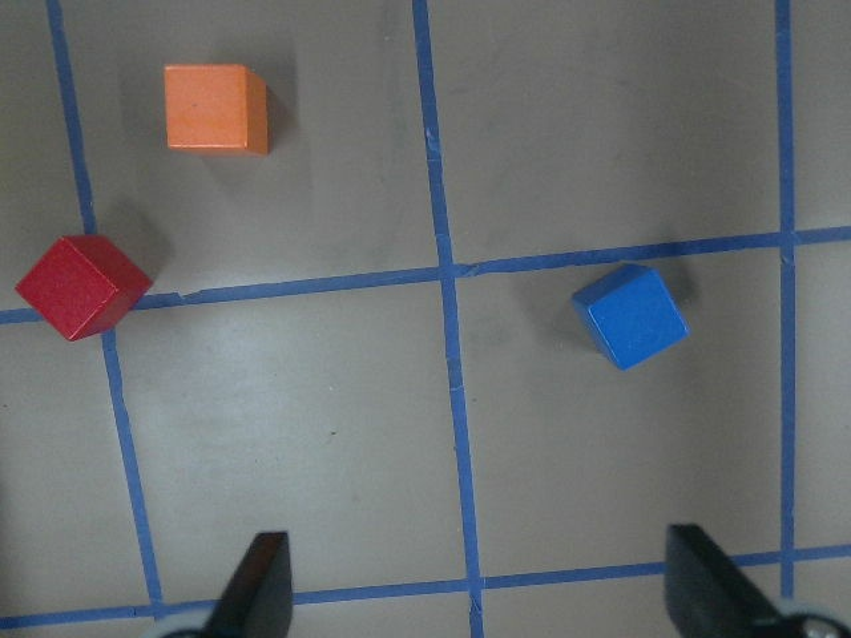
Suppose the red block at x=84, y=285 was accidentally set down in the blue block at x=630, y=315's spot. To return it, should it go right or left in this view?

Left

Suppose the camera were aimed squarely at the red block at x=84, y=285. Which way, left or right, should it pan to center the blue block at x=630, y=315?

Right

